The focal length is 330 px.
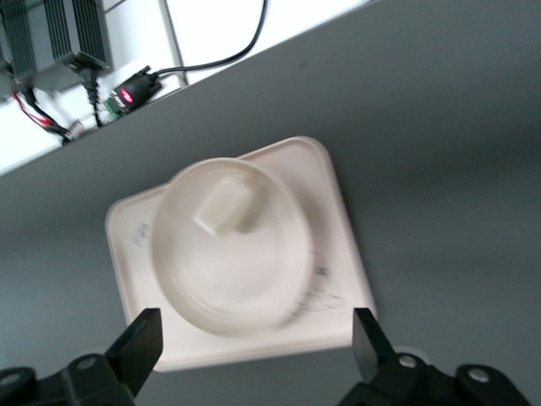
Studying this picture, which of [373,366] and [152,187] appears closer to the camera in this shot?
[373,366]

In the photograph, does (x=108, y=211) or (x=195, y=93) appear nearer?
(x=195, y=93)

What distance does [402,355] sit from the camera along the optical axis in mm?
107

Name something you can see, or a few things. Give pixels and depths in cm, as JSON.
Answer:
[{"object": "plate", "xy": [246, 280], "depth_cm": 38.2}, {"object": "tray", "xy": [325, 190], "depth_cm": 34.8}, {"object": "bun", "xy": [226, 211], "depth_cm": 34.7}]

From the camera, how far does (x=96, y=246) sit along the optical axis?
46.2 cm

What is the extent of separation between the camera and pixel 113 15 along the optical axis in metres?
0.46

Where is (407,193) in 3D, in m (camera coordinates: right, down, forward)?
(0.134, -0.011, 0.323)

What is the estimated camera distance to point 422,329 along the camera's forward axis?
0.32 metres

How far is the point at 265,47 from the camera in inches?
14.91

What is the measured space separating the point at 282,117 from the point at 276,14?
0.397ft

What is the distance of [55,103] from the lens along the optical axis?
1.623 ft

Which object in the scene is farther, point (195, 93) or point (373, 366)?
point (195, 93)

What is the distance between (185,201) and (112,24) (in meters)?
0.28

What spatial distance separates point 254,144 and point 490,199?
245 mm

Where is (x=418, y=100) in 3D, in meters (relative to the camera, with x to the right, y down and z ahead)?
(0.142, -0.102, 0.319)

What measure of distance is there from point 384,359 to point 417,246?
235mm

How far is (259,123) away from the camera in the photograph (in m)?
0.38

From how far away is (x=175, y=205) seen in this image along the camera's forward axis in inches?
16.30
